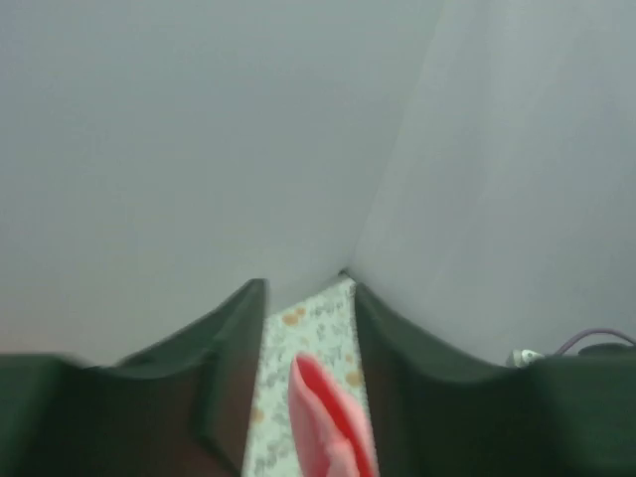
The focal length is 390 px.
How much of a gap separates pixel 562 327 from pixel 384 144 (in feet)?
1.75

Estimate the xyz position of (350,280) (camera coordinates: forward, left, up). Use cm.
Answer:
(108.6, -11.1, -10.7)

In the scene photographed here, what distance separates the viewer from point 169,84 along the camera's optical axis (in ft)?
1.62

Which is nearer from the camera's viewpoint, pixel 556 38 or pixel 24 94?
pixel 24 94

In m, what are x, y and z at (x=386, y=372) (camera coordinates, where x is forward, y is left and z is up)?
(0.066, -0.013, -0.022)

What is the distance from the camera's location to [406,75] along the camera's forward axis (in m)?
0.82

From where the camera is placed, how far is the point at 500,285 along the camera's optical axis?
0.83 meters

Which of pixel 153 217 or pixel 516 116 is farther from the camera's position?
pixel 516 116

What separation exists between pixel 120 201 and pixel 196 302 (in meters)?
0.28

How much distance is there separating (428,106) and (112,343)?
786mm

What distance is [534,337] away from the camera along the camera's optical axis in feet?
2.65

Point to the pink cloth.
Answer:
(333,422)

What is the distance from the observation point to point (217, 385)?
2.51 inches

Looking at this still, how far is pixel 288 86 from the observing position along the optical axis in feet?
2.05

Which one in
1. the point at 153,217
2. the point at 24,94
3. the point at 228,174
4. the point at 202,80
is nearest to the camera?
the point at 24,94

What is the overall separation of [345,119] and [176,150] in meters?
0.35

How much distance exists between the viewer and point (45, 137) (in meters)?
0.43

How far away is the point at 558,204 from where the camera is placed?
72.1cm
